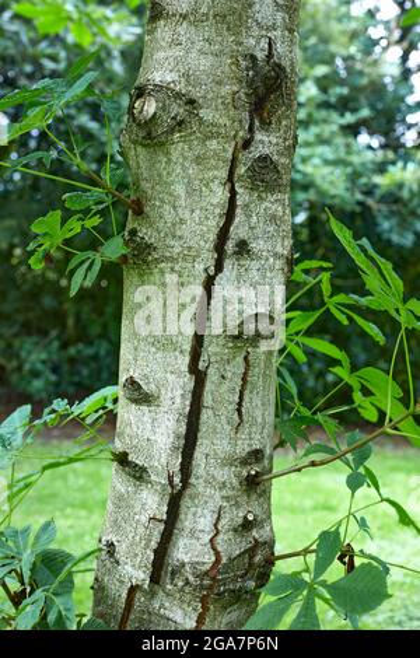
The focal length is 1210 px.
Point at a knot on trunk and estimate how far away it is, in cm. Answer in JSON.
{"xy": [266, 84], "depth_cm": 159.8}
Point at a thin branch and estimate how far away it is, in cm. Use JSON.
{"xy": [293, 555], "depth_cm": 158.2}
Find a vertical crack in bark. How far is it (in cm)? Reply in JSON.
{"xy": [196, 374], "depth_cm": 159.7}
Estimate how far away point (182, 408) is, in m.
1.596
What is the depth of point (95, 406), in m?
1.842
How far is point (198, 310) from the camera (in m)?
1.592
